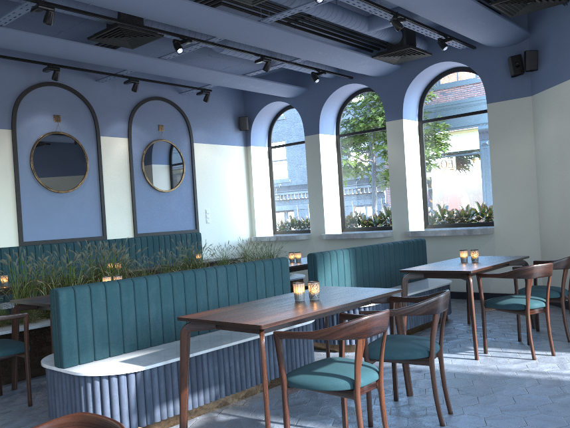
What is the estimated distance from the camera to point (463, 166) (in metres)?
8.81

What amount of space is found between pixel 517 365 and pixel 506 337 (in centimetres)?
104

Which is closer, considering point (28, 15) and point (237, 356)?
point (237, 356)

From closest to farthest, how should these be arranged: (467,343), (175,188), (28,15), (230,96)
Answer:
1. (467,343)
2. (28,15)
3. (175,188)
4. (230,96)

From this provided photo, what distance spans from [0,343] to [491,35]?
20.7ft

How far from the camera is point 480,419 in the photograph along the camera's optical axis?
358 cm

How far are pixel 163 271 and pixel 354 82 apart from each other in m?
4.45

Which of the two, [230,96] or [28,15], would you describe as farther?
[230,96]

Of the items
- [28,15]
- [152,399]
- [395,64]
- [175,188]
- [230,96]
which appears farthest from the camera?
[230,96]

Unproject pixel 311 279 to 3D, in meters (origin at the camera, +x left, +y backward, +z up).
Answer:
(-0.26, -5.67, -0.63)

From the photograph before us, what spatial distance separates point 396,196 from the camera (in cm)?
900

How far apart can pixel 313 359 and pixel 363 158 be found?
558 cm

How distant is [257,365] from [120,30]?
4086mm

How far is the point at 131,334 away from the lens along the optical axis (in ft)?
13.2

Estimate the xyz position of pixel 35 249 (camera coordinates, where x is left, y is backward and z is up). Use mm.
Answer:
(3316, -7846, -469)

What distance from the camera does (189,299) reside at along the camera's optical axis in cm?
443

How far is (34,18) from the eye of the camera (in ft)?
23.6

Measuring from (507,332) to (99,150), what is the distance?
6.07 meters

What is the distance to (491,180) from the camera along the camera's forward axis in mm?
8542

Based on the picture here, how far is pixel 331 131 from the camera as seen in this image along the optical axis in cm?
1019

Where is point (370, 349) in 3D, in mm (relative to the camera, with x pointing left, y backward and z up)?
(-528, -3616, -831)

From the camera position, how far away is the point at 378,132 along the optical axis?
9749 millimetres
